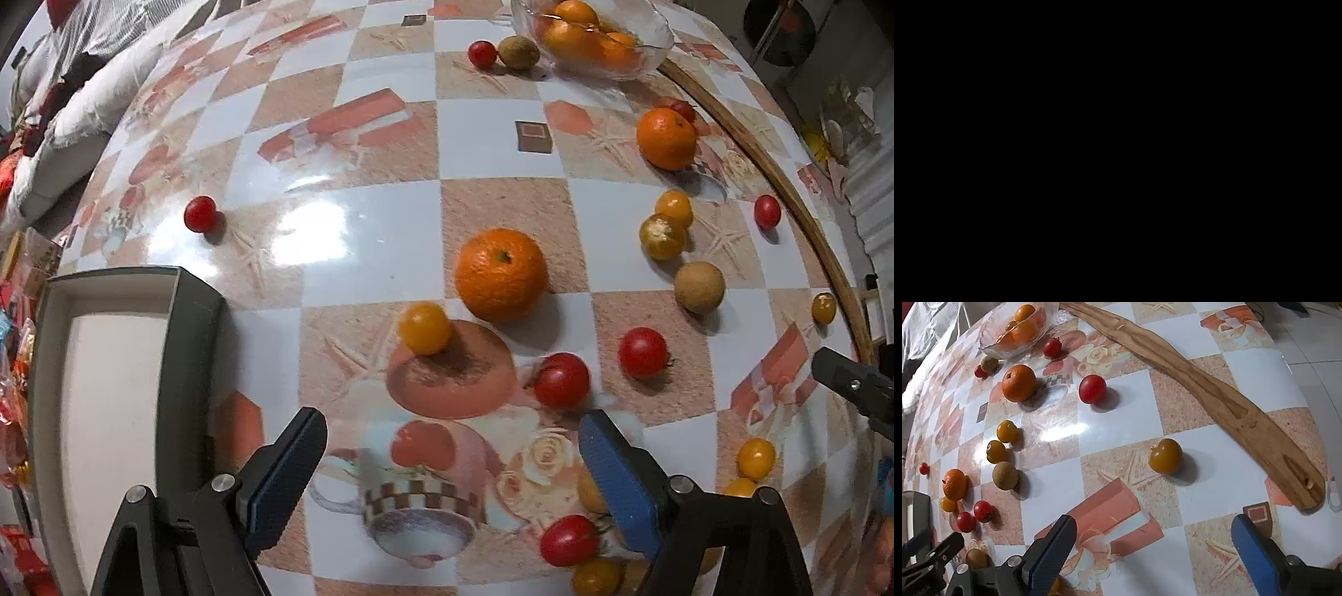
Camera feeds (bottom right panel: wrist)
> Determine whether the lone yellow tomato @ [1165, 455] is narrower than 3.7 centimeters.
yes
